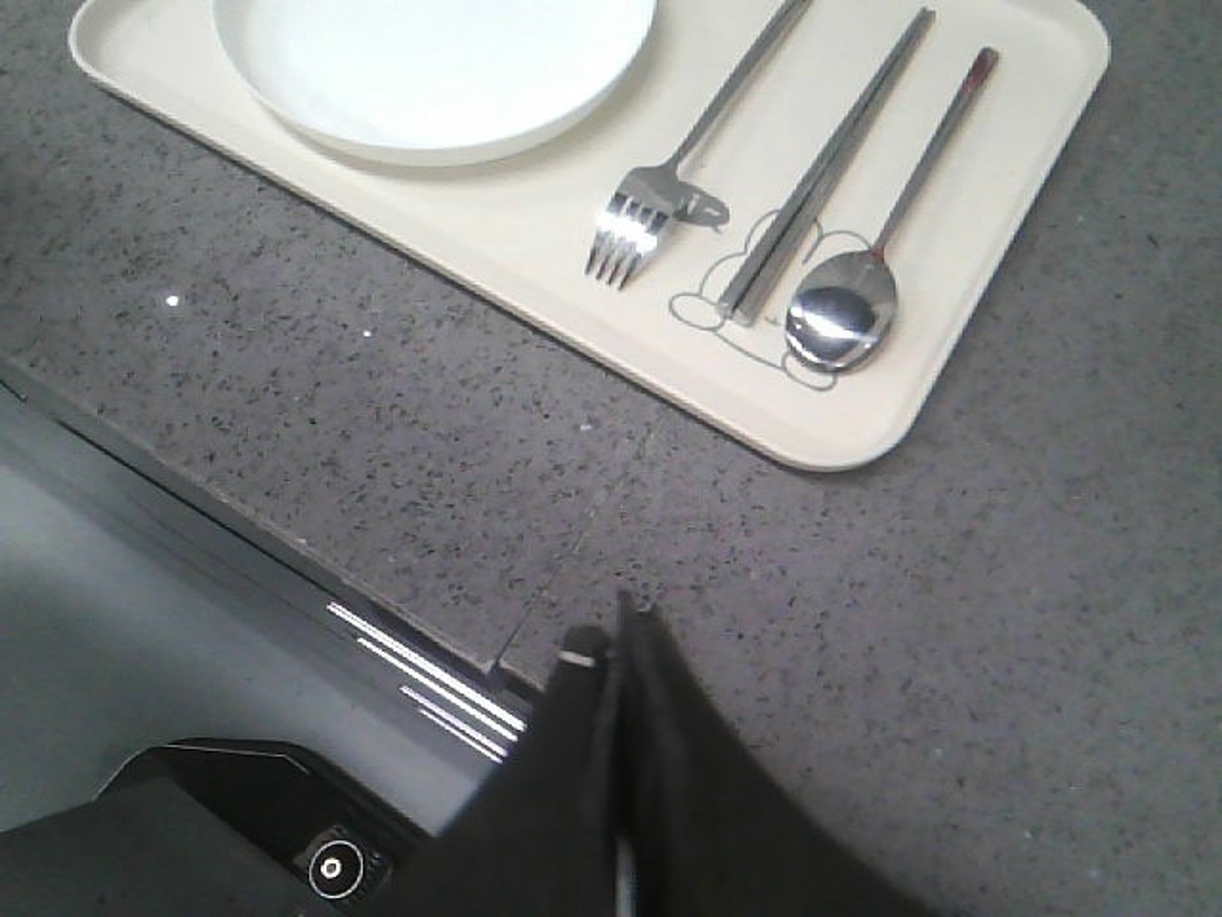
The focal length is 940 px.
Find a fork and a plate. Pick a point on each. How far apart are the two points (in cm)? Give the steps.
Fork: pixel (652, 195), depth ≈ 35.6 cm
Plate: pixel (392, 81), depth ≈ 39.0 cm
Offset in the image plane ≈ 11.9 cm
Depth offset = 39.0 − 35.6 = 3.4 cm
Total distance = √(offset in the image plane² + depth offset²) = √(11.9² + 3.4²) = 12.4 cm
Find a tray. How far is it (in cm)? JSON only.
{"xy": [506, 224], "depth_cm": 36.4}
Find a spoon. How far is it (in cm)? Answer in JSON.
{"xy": [842, 310], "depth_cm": 33.8}
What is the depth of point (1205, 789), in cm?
28.0
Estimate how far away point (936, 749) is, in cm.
28.4
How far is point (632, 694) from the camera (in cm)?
9.3
